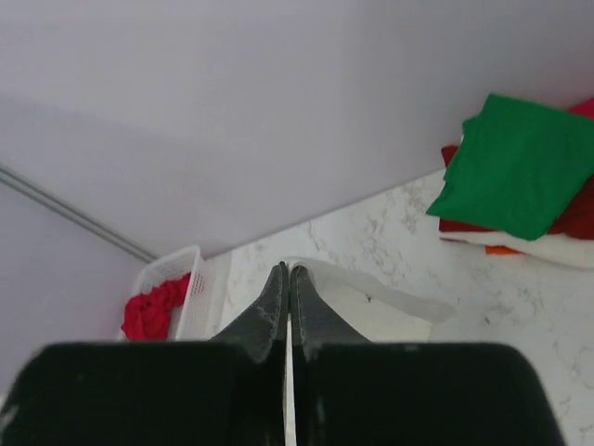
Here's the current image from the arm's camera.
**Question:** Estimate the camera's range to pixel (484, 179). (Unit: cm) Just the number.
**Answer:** 56

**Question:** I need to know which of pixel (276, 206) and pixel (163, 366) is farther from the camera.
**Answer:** pixel (276, 206)

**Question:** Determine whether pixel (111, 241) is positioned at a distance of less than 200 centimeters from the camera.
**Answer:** yes

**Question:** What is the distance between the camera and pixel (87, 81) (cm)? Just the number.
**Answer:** 65

